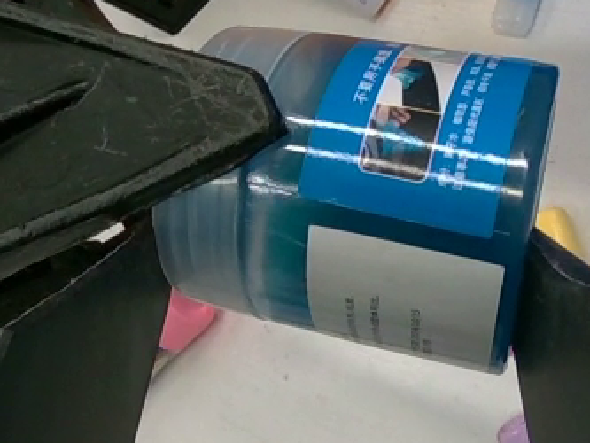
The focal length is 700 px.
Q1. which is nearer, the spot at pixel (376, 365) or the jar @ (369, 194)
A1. the jar @ (369, 194)

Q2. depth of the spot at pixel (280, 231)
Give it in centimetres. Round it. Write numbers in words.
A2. thirteen centimetres

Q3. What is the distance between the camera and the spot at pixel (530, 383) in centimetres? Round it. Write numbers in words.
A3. twelve centimetres

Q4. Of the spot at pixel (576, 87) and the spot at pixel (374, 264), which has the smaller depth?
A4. the spot at pixel (374, 264)

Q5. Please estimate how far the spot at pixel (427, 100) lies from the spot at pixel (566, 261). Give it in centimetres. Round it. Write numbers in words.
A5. four centimetres

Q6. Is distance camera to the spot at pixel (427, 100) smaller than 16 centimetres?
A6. yep

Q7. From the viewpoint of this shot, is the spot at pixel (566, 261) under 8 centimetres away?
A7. nope

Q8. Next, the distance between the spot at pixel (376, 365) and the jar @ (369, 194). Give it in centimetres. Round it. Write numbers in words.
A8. twenty-nine centimetres

